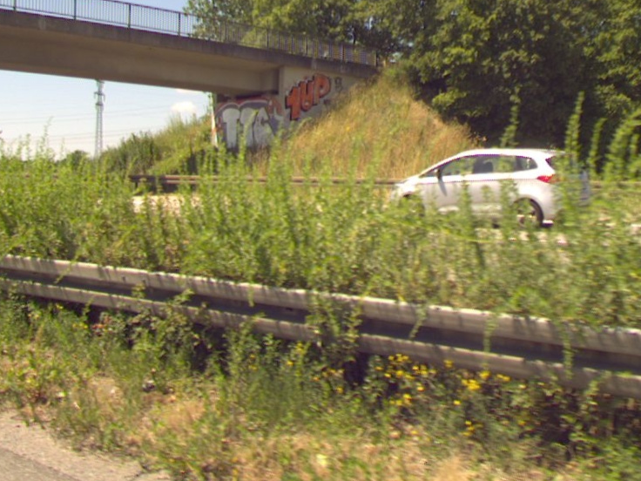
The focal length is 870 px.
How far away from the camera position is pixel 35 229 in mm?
6714

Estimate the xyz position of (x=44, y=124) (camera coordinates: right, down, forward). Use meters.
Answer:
(-2.25, -0.92, 7.00)

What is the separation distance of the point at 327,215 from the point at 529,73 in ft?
112

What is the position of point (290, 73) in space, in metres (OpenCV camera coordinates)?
(-1.41, -7.65, 40.52)

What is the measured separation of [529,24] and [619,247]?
35352mm

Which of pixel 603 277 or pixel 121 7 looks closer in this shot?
pixel 603 277

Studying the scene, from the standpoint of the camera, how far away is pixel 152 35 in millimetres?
34981

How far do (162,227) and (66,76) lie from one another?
31656 mm

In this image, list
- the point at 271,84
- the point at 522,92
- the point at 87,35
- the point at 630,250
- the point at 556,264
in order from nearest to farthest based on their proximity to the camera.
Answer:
1. the point at 630,250
2. the point at 556,264
3. the point at 87,35
4. the point at 522,92
5. the point at 271,84

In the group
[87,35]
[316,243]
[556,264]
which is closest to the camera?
[556,264]

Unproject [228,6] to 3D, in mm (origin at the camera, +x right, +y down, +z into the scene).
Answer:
(-6500, -16018, 59894)

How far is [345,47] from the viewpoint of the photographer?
51.8m

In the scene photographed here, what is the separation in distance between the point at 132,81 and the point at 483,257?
34653 mm

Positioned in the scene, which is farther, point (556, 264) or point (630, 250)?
point (556, 264)

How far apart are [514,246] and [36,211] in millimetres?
4198

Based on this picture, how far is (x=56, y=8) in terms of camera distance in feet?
106

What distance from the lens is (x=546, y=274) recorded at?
13.3ft

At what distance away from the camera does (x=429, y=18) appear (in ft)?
131

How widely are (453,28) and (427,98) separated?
15.9 feet

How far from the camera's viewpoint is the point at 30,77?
35.9m

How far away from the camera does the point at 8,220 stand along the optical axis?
23.9ft

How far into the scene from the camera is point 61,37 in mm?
32366

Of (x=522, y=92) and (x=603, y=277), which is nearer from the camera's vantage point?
(x=603, y=277)
